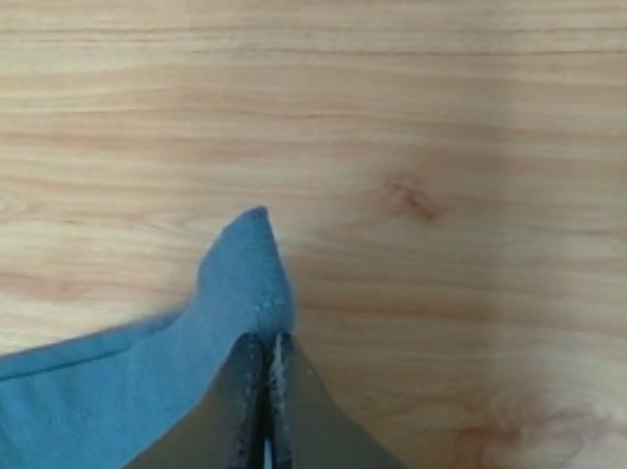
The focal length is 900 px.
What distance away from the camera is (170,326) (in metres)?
0.251

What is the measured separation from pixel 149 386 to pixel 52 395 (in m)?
0.032

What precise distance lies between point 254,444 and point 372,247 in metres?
0.145

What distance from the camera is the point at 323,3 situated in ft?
0.795

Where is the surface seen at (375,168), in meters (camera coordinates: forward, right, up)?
(0.240, 0.016, 0.018)

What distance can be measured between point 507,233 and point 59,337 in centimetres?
13.0

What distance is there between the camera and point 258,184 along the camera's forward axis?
246mm

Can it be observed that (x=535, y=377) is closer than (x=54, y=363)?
Yes

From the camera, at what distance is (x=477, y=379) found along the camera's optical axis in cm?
23.4

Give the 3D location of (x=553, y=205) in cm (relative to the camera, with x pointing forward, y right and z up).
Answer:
(23.0, 6.1, 0.7)

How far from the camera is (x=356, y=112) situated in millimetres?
241

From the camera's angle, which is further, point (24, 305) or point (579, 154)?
point (24, 305)

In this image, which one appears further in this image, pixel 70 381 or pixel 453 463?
pixel 70 381

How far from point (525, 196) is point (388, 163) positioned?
3.6 centimetres

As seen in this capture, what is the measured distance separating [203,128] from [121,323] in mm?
60

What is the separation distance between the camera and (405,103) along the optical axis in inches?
9.37

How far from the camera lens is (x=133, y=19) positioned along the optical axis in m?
0.254

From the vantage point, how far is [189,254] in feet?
0.823

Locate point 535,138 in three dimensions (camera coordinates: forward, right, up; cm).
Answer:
(23.1, 5.6, 2.4)

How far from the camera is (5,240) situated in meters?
0.262

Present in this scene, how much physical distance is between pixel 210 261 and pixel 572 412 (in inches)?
3.95
